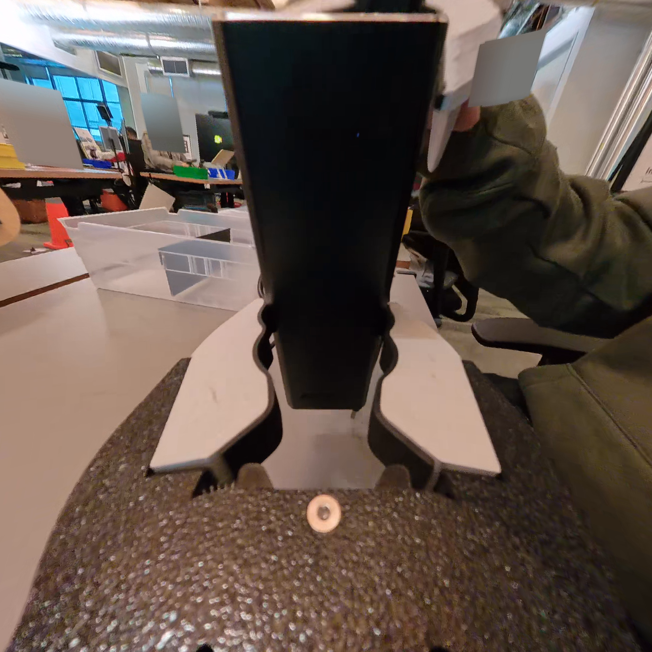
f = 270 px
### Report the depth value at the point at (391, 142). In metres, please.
0.070

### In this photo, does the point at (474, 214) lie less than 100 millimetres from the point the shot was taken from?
nope

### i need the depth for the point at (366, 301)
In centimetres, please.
10.7

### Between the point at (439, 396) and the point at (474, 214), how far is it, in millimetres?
217

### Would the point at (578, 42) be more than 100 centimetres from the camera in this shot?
yep

